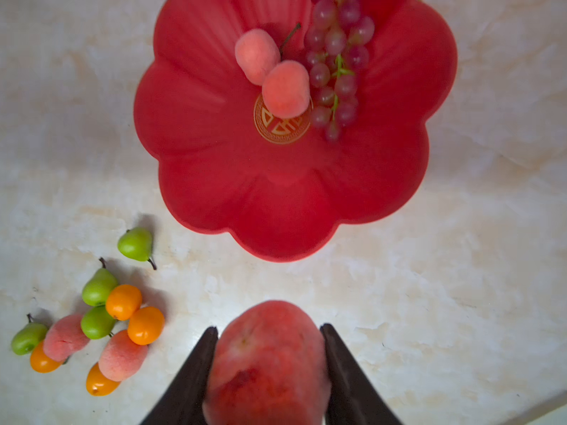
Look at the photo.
What's the distance to the gold emblem at pixel (281, 133) from the camera position?
Answer:
23.4 centimeters
How far do you reckon the spot at (550, 135) is from the gold emblem at pixel (281, 133)?
Answer:
21.9 centimeters
distance camera the spot at (370, 289)
Answer:
22.3 centimeters
